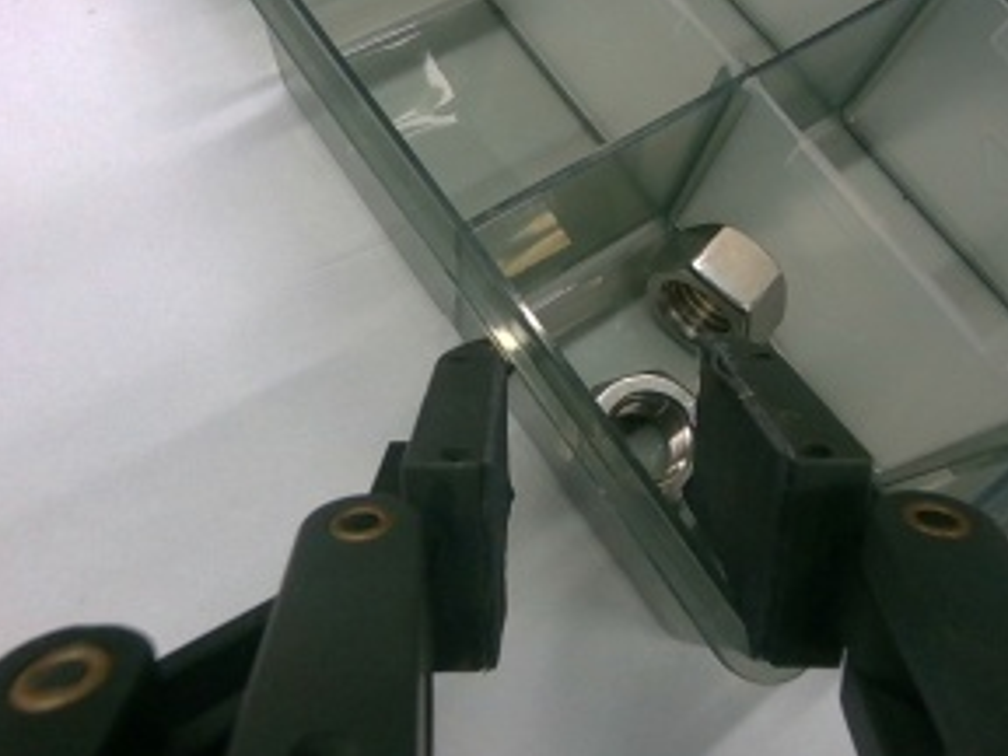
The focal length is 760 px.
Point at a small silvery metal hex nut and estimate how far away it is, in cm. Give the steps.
Pixel: (719, 292)
Edges: (648, 287), (781, 281)
Apparent span = √((781 - 648)² + (287 - 281)²) = 133 px
Actual span ≈ 2.3 cm
Distance from the camera = focal length × actual span / apparent span = 760 × 2.3 / 133 = 13.1 cm
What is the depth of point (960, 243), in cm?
15.3
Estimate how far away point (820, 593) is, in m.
0.069
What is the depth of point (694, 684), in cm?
12.0
